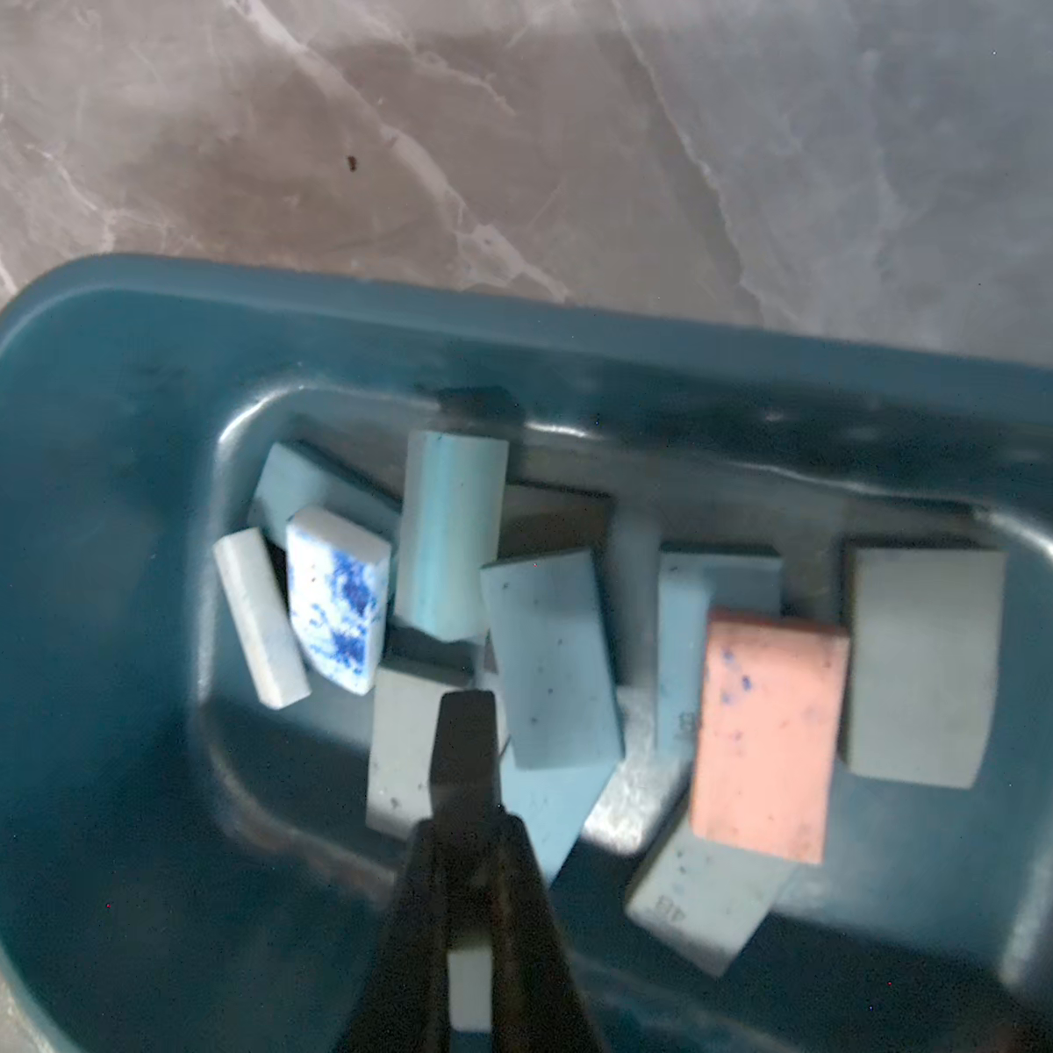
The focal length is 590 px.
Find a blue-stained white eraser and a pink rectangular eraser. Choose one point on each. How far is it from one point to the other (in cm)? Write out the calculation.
Blue-stained white eraser: pixel (336, 557), depth ≈ 13.4 cm
Pink rectangular eraser: pixel (775, 670), depth ≈ 11.3 cm
Difference across the image ≈ 9.1 cm
Depth difference = 13.4 − 11.3 = 2.1 cm
Straight-line distance = √(difference across the image² + depth difference²) = √(9.1² + 2.1²) = 9.3 cm
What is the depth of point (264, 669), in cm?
15.6
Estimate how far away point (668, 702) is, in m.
0.131
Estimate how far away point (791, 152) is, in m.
0.122
